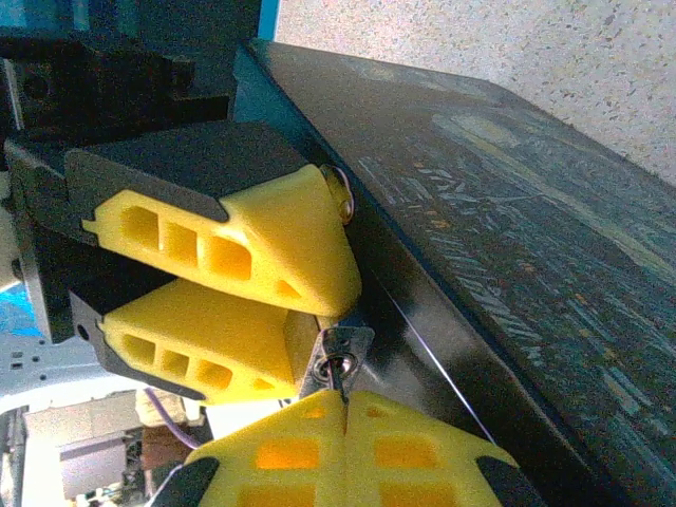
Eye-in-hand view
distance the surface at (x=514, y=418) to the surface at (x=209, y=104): 13 centimetres
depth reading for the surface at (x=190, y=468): 6 centimetres
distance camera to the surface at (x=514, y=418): 8 centimetres
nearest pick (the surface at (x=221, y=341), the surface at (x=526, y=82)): The surface at (x=221, y=341)
